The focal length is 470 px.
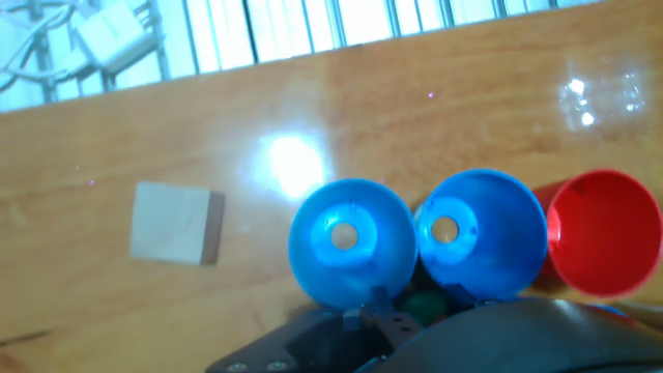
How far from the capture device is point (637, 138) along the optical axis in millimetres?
385

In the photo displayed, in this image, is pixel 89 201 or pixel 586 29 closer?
pixel 89 201

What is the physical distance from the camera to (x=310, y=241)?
35.4 cm

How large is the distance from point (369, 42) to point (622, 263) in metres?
0.241

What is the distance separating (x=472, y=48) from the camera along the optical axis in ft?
1.250

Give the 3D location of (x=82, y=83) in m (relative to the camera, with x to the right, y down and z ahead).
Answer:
(-0.196, -0.081, 0.361)

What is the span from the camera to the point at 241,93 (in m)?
0.367

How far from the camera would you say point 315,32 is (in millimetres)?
376

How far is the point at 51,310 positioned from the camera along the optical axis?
34.7cm

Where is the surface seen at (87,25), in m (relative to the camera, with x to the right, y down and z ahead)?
(-0.180, -0.117, 0.338)

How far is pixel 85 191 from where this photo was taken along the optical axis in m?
0.355

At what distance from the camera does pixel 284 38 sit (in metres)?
0.374

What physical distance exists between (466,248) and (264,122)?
186 millimetres

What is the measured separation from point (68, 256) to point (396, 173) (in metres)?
0.255

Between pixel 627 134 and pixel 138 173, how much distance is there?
39.1 centimetres

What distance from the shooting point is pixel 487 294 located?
0.289 meters

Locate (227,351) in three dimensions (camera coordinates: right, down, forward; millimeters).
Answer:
(-83, 123, 354)

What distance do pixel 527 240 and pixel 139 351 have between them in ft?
0.939

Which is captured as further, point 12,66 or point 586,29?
point 586,29

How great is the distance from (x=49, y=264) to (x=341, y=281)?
218 millimetres
